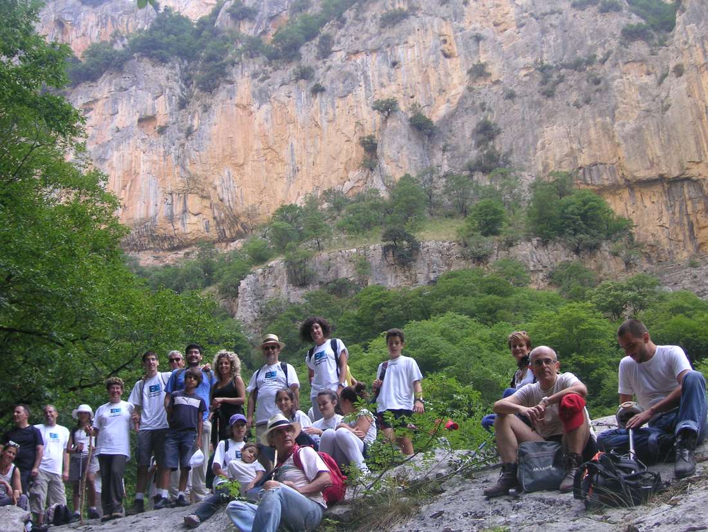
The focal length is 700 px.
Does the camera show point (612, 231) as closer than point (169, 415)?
No

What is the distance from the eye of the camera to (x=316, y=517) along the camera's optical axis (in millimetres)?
4645

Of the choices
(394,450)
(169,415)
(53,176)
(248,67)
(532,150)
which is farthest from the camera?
(248,67)

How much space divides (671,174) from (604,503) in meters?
44.5

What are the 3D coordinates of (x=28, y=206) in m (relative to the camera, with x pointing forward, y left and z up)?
(10.56, 4.91, 0.90)

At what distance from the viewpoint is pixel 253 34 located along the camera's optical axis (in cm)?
6819

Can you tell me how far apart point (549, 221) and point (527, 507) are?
38903 mm

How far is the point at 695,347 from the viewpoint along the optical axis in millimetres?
23875

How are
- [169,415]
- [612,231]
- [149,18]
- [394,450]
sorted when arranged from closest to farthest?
1. [394,450]
2. [169,415]
3. [612,231]
4. [149,18]

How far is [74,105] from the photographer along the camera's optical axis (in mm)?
62469

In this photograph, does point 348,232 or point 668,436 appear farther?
point 348,232

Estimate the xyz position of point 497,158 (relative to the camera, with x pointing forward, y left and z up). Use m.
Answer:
(51.41, -10.56, 7.87)

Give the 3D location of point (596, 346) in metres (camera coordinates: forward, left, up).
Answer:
(23.03, -7.97, -2.66)

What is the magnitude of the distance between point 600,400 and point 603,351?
316 centimetres

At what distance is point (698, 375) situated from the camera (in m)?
4.44

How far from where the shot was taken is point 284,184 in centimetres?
5781

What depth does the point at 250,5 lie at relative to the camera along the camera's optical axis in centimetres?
6969

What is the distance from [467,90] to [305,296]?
1023 inches

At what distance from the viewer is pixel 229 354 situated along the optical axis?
6.91 metres

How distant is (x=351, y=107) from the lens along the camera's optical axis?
57.1 metres

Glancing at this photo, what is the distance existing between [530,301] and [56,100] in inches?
971

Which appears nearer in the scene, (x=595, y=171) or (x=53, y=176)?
(x=53, y=176)

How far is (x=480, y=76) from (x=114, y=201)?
4647cm
